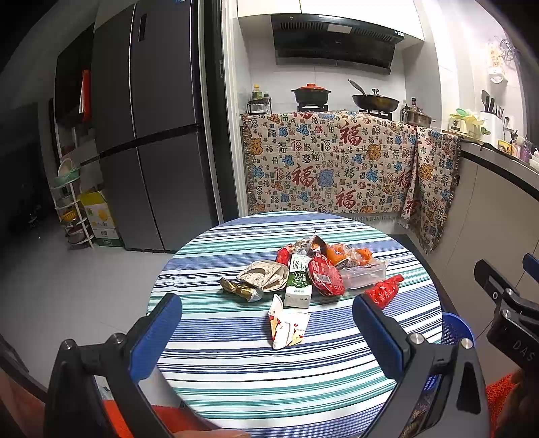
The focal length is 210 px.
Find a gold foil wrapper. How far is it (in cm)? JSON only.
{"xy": [241, 290], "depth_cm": 37.2}
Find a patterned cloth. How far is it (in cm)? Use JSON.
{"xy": [337, 169], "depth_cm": 101.3}
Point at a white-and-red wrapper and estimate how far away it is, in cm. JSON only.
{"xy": [287, 325], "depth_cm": 31.4}
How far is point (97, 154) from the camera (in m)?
1.193
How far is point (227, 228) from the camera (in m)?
0.660
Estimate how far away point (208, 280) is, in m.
0.453
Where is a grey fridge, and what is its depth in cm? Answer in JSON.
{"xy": [152, 135], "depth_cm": 100.6}
